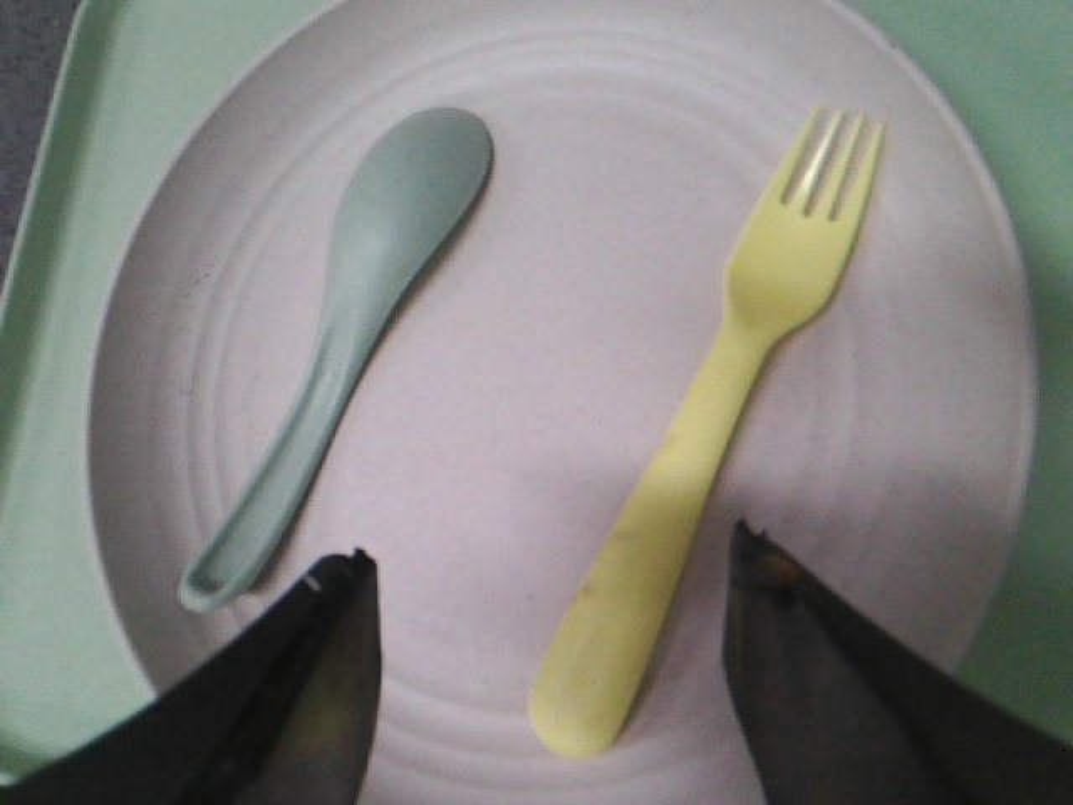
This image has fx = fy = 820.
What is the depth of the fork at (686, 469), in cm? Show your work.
True size ≈ 16.4 cm
Edges: (550, 748), (860, 114)
Size in the image = √((860 - 550)² + (748 - 114)²) = 706 px
Distance = focal length · true size / size in the image = 820 · 16.4 / 706 = 19.0 cm
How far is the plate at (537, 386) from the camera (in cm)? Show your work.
True size ≈ 22.1 cm
Edges: (94, 402), (1031, 402)
Size in the image = 1031 - 94 = 937 px
Distance = focal length · true size / size in the image = 820 · 22.1 / 937 = 19.3 cm
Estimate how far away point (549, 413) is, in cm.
21.3
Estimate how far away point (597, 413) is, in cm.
21.0
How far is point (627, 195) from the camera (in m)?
0.22
